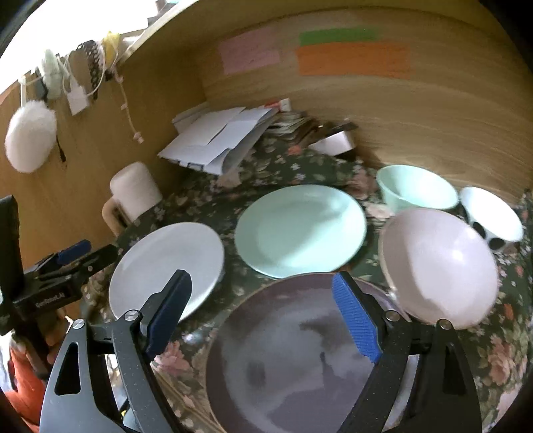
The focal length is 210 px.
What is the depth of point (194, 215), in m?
0.390
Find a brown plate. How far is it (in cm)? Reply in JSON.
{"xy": [285, 366], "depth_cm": 15.7}
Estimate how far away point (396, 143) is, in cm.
29.7
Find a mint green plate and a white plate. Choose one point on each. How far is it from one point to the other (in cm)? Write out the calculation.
Mint green plate: at (302, 229), depth ≈ 29.4 cm
White plate: at (191, 247), depth ≈ 30.1 cm
Difference across the image ≈ 16.9 cm
Depth difference = 30.1 − 29.4 = 0.7 cm
Total distance = √(difference across the image² + depth difference²) = √(16.9² + 0.7²) = 16.9 cm
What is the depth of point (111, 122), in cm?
28.0
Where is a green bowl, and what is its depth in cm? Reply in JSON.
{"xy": [406, 187], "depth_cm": 29.9}
